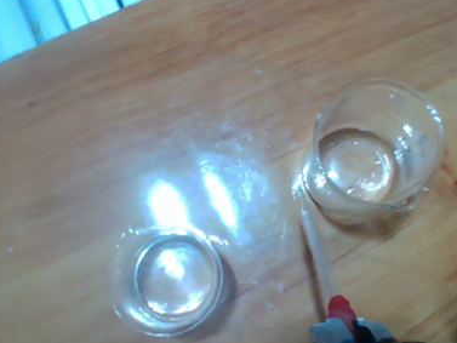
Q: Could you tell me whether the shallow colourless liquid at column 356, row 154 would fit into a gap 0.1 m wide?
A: yes
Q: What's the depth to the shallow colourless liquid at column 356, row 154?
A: Close to 0.432 m.
